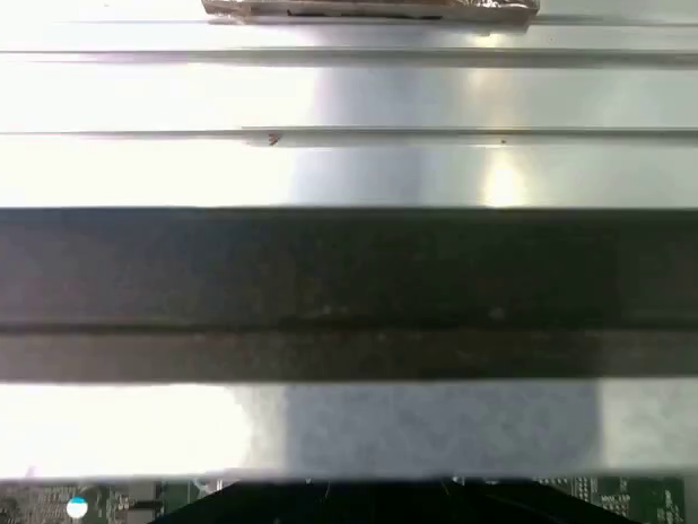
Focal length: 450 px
1. the point at (648, 483) vs the point at (208, 103), which is further away
The point at (208, 103)
2. what is distance between the point at (648, 483) and the point at (462, 121)
Report lengths in centimeters.
17.7 centimetres
3. how about the point at (637, 103), is it farther than 30 centimetres from the camera
Write 1 for yes and 0 for no.
0
4. The point at (553, 113): less than 30 centimetres from camera? Write 1 for yes and 0 for no.
1
5. Along the viewing direction, how far away is the point at (462, 121) in centimeters?
21.9 centimetres
6. At what distance from the camera does the point at (443, 7) appear in centimeters?
21.5 centimetres
7. Estimate the distance that separates the point at (208, 103) and the point at (443, 7). Report lengths in centimeters.
12.3 centimetres
